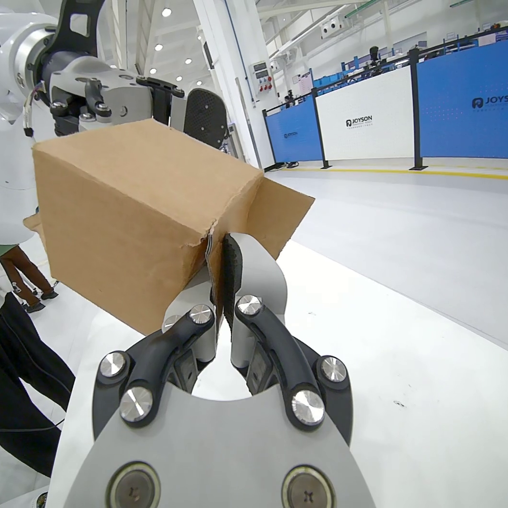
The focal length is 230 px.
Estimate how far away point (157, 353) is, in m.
0.070
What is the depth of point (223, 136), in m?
0.219
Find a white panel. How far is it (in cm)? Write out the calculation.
Pixel: (361, 141)
Edges: (362, 80), (368, 158)
Size in the image = √((368 - 362)² + (158 - 80)²) = 78 px
Actual size ≈ 93.8 cm
Depth = focal length · actual size / size in the image = 230 · 93.8 / 78 = 276.6 cm
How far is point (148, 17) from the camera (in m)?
4.002
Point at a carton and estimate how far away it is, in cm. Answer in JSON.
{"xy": [129, 211], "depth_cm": 9.2}
